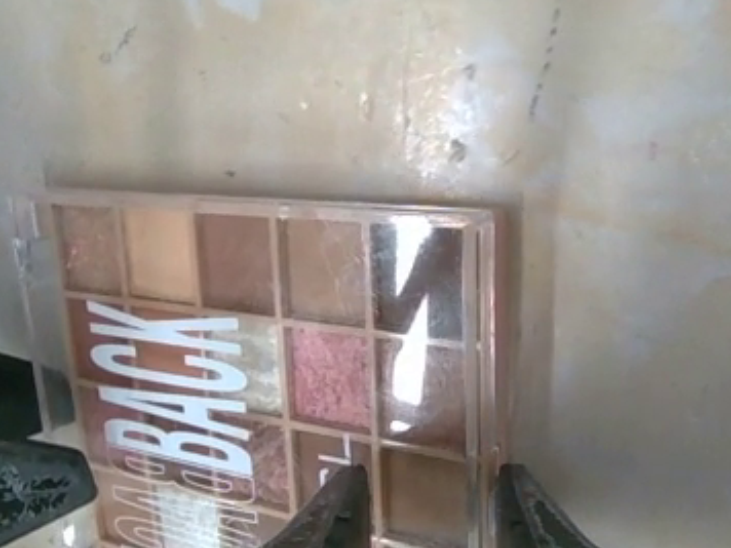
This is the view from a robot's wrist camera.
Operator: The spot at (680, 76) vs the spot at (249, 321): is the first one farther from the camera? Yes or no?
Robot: No.
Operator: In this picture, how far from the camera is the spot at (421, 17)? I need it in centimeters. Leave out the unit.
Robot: 14.1
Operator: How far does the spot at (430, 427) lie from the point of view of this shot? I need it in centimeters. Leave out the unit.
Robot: 15.2
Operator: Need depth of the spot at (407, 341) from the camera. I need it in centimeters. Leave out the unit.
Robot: 15.1
